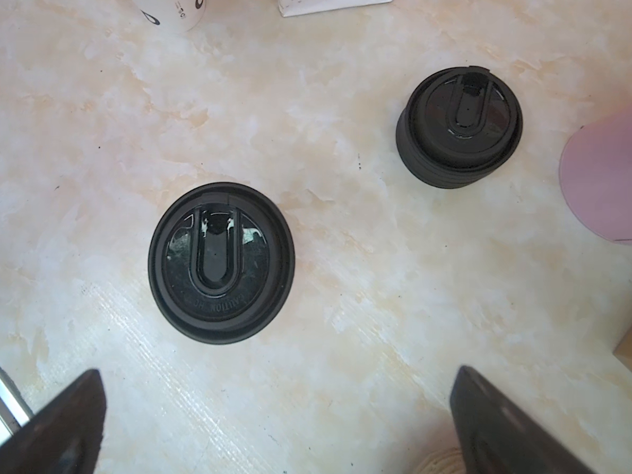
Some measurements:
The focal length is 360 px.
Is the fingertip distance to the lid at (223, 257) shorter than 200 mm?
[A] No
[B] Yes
B

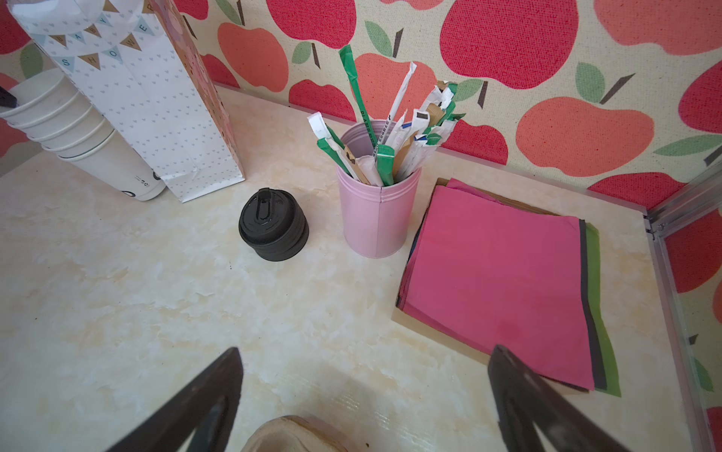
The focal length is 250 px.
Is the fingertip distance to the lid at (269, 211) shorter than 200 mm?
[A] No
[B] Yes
A

